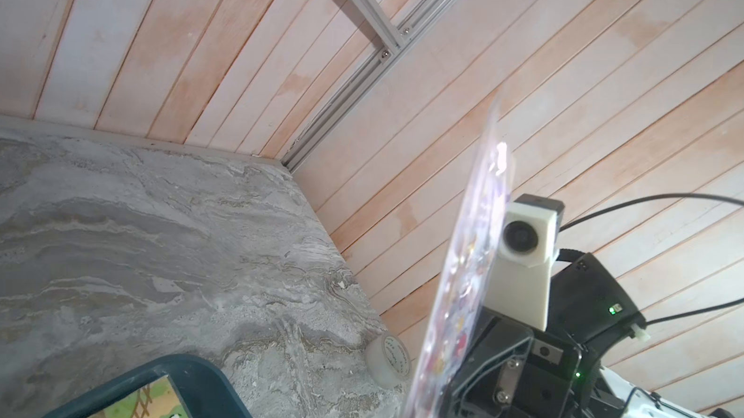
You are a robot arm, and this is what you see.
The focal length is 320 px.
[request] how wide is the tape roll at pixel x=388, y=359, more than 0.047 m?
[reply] yep
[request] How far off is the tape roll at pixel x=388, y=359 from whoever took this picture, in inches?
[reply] Approximately 23.9 in.
